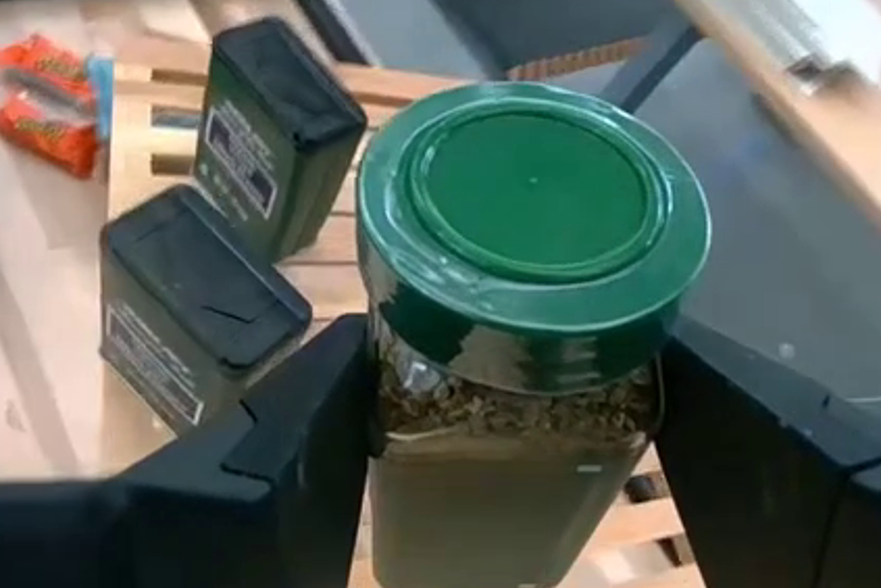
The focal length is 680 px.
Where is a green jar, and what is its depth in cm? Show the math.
Pixel: (536, 215)
Opposite edges: (374, 342), (667, 332)
Apparent span = √((667 − 374)² + (342 − 332)²) = 293 px
Physical span ≈ 3.8 cm
Distance from the camera = focal length × physical span ÷ apparent span = 680 × 3.8 ÷ 293 = 8.8 cm
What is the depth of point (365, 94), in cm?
36.7
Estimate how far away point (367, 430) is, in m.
0.09
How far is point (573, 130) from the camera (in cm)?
9.3
